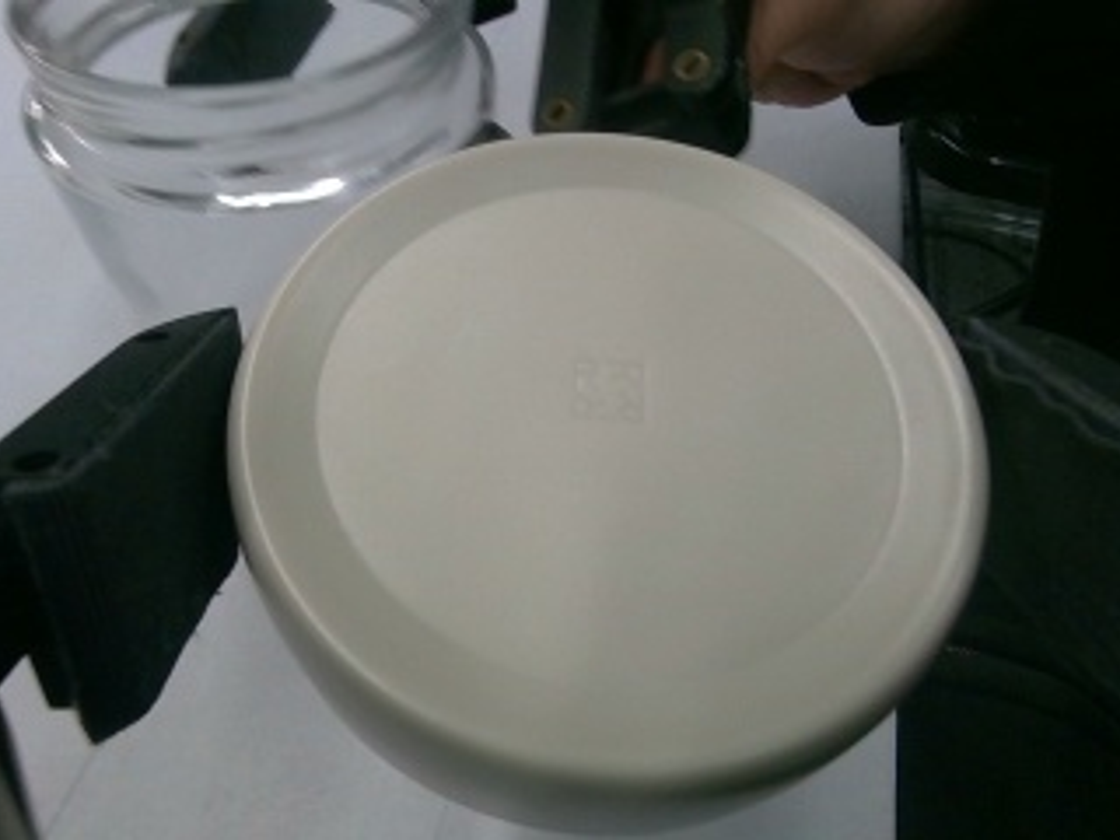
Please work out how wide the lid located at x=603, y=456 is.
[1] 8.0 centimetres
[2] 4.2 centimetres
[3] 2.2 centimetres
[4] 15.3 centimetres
[1]
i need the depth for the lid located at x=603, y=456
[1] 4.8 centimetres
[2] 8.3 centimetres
[2]
